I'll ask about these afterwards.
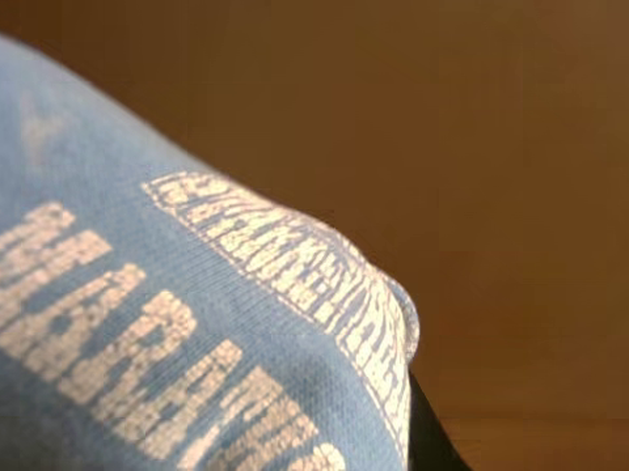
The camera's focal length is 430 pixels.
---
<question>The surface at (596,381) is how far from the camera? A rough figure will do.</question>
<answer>Close to 25 inches.</answer>
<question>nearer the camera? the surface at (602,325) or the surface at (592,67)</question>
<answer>the surface at (592,67)</answer>
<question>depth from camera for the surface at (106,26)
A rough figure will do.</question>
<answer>7 inches, roughly.</answer>
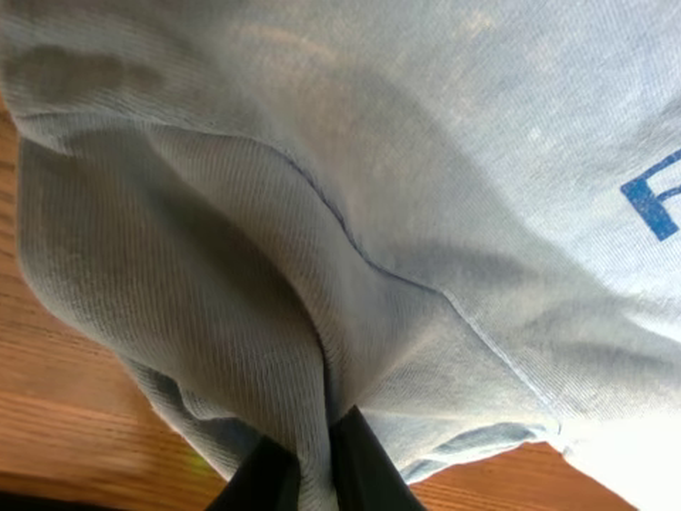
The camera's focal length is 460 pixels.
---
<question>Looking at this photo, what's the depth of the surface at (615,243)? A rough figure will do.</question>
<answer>5 inches.</answer>
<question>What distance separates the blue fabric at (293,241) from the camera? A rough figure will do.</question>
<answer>About 4 inches.</answer>
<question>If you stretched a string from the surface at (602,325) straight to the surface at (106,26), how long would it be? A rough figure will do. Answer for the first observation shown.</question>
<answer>Straight line: 23 inches.</answer>
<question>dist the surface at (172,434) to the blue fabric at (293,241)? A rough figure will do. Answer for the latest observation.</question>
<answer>~5 inches</answer>
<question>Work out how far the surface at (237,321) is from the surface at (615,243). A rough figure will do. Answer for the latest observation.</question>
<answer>Just about 4 inches.</answer>
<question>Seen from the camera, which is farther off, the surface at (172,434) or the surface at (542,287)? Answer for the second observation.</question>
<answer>The surface at (172,434) lies farther out.</answer>
